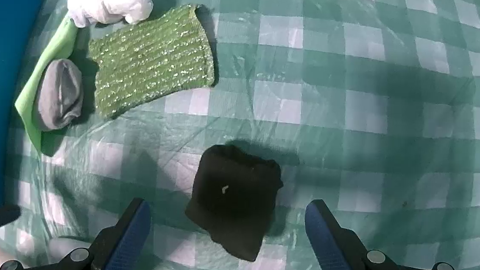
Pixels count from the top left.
### Turning the photo upside down by spinning it 180 degrees, on which side would the white crumpled cloth at (x=111, y=0) appear, right or left?
(A) right
(B) left
(A) right

### Would a person facing the camera need to reach to their left to get the light green cloth at (x=29, y=99)?
(A) yes
(B) no
(B) no

### If someone blew on the light green cloth at (x=29, y=99) from the side facing away from the middle of the photo, which way would it drift in the image, left or right?
(A) left
(B) right
(B) right

### If the camera turned away from the grey rolled sock at (x=62, y=95) by mistake, from which edge of the view would the grey rolled sock at (x=62, y=95) leave, left or right?
(A) left
(B) right
(A) left

